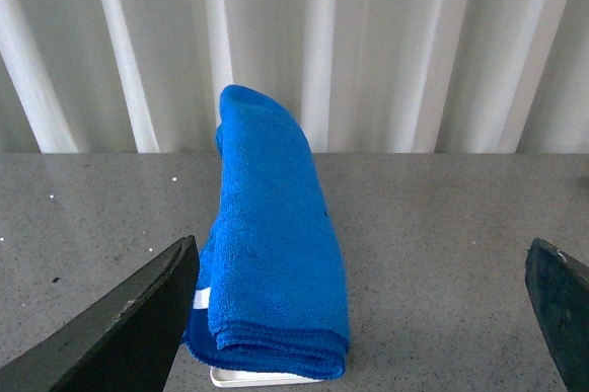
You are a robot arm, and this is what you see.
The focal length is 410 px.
(1) how far till the fingertips are even with the towel near <271, 310>
A rough figure will do.
Solution: approx. 11cm
(2) how to center the jaws on the towel near <271, 310>? left or right, up or down, how much
A rough figure will do.
Solution: 4cm to the left; 15cm down
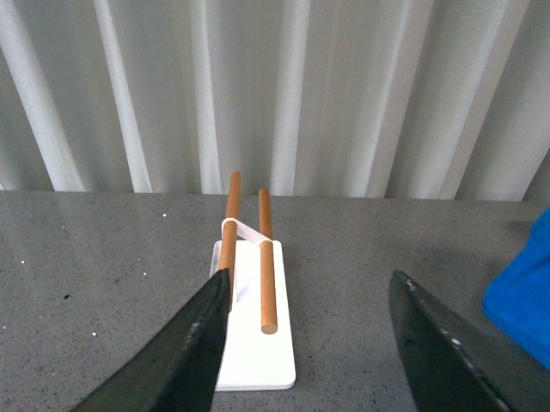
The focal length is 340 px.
(3) how far till the fingertips are even with the towel near <516, 299>
A rough figure will do.
Solution: approx. 20cm
(4) how to center the jaws on the towel near <516, 299>? left or right, up or down, how much
A rough figure will do.
Solution: 26cm to the right; 21cm down
